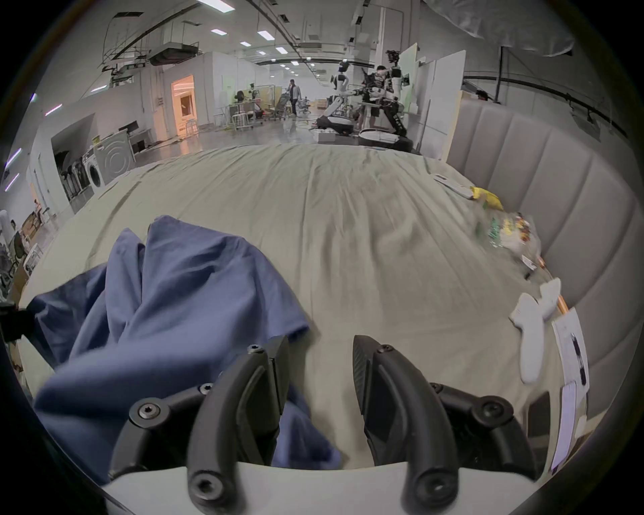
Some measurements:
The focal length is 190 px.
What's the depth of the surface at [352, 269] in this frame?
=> 24 centimetres
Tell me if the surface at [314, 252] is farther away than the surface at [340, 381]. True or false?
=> true
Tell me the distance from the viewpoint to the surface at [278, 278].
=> 21 centimetres
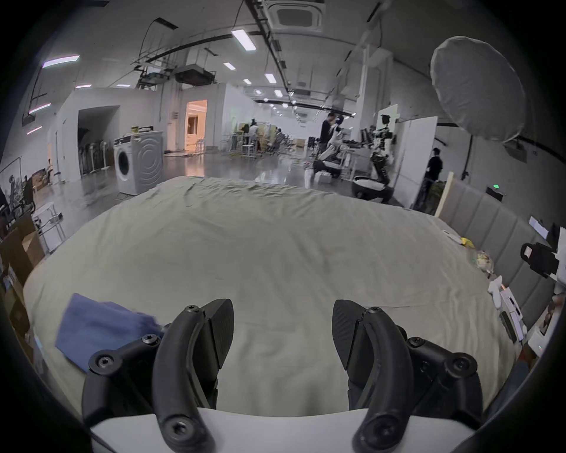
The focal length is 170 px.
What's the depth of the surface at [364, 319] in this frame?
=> 7 centimetres
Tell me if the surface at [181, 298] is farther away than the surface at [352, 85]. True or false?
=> false
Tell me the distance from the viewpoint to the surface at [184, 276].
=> 31 centimetres
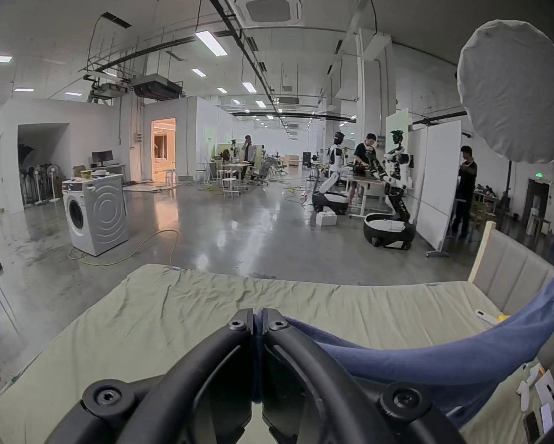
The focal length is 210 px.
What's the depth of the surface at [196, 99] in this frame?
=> 578 centimetres
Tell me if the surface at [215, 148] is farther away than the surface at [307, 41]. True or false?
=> true
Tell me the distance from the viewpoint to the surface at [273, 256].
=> 229 centimetres
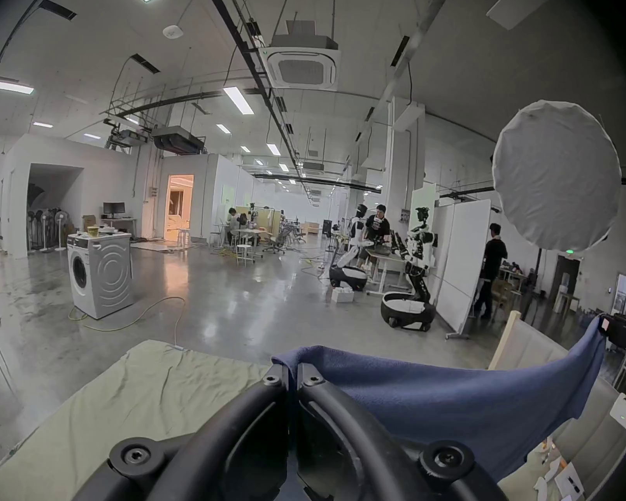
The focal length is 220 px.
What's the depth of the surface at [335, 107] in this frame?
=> 584 centimetres
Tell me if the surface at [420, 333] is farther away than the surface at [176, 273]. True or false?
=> false
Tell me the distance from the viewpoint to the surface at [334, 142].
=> 723 centimetres
